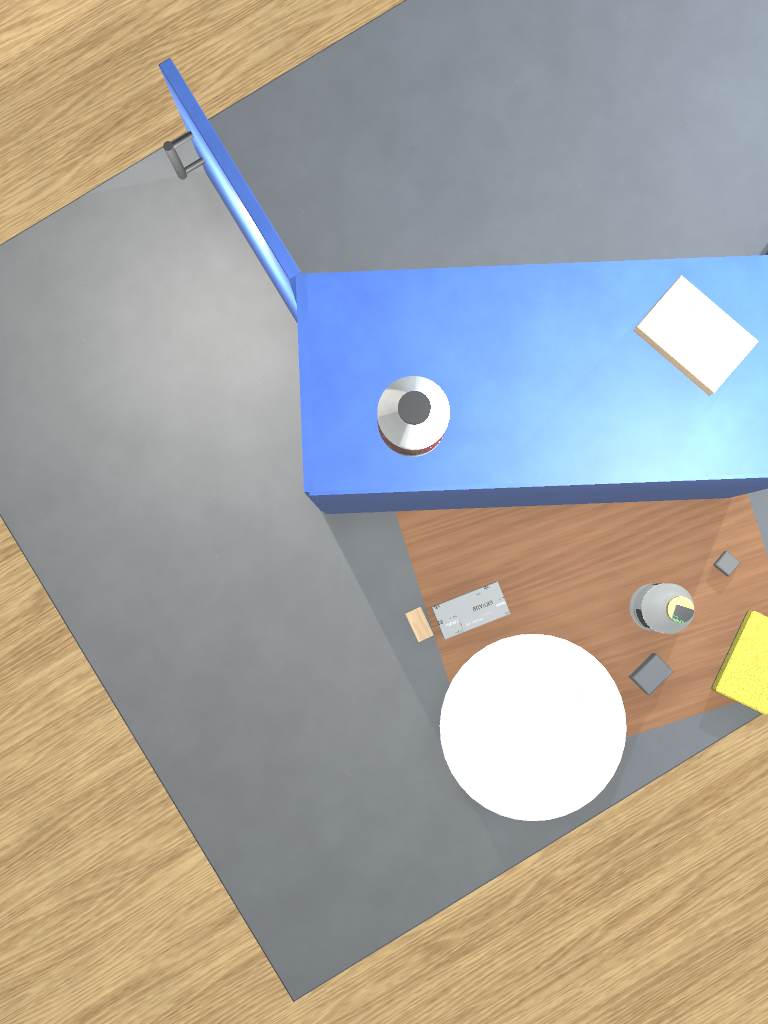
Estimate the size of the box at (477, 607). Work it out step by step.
Physical size ~ 8.7 cm
Edges: (438, 623), (503, 597)
Size in pixels = sqrt((503 - 438)**2 + (623 - 597)**2) = 70 px
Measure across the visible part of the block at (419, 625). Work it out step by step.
Physical size ~ 3.9 cm
Edges: (412, 610), (425, 638)
Size in pixels = sqrt((425 - 412)**2 + (638 - 610)**2) = 31 px
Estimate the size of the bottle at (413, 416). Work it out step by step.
Physical size ~ 6.7 cm
Edges: (377, 416), (449, 416)
Size in pixels = 449 - 377 = 72 px
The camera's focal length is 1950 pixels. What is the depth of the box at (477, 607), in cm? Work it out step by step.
Depth = focal length * physical size / size in pixels = 1950 * 8.7 / 70 = 242.4 cm
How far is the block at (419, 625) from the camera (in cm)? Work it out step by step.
Depth = focal length * physical size / size in pixels = 1950 * 3.9 / 31 = 245.3 cm
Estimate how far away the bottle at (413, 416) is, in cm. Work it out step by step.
Depth = focal length * physical size / size in pixels = 1950 * 6.7 / 72 = 181.5 cm
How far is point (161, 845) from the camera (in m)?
3.182
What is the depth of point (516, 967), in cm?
317.4
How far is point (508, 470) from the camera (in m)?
1.939
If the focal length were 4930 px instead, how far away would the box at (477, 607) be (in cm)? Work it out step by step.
Depth = focal length * physical size / size in pixels = 4930 * 8.7 / 70 = 612.7 cm
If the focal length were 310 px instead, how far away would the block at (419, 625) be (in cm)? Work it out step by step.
Depth = focal length * physical size / size in pixels = 310 * 3.9 / 31 = 39.0 cm
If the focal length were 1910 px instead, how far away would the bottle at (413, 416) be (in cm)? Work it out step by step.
Depth = focal length * physical size / size in pixels = 1910 * 6.7 / 72 = 177.7 cm
